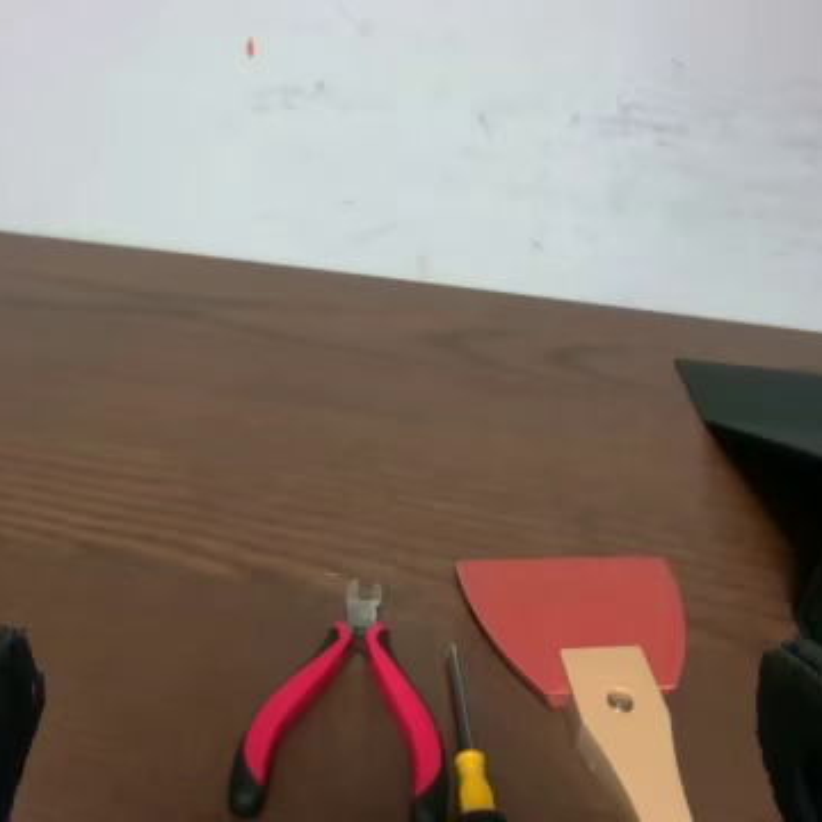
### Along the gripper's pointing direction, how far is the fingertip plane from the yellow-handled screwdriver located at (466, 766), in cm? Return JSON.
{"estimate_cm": 10.2}

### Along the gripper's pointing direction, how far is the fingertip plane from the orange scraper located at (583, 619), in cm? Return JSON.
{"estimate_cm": 16.8}

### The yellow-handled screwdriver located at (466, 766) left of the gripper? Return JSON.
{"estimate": false}

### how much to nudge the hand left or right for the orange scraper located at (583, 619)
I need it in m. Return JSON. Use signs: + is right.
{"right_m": 0.075}

